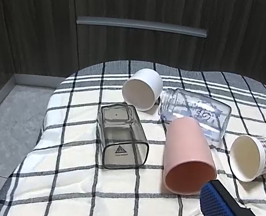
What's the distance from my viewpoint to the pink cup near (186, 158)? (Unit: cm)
The pink cup near (186, 158) sits 30.4 centimetres from the camera.

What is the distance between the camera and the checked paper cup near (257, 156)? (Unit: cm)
Looking through the camera, the checked paper cup near (257, 156) is about 33.0 centimetres away.

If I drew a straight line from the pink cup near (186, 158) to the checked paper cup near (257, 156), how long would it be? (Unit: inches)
A string stretched from the pink cup near (186, 158) to the checked paper cup near (257, 156) would measure 4.8 inches.

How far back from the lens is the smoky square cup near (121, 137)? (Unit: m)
The smoky square cup near (121, 137) is at a depth of 0.395 metres.

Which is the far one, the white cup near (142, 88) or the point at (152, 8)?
Measured from the camera, the farther of the white cup near (142, 88) and the point at (152, 8) is the point at (152, 8).

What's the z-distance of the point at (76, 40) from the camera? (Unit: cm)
Along the camera's viewing axis, the point at (76, 40) is 111.0 centimetres out.

